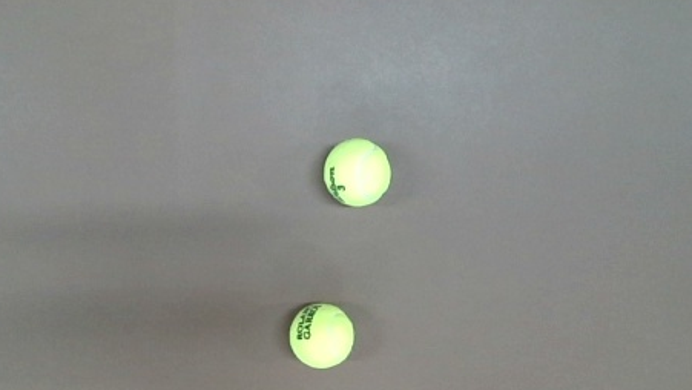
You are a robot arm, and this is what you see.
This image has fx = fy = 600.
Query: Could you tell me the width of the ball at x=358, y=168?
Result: 6.7 cm
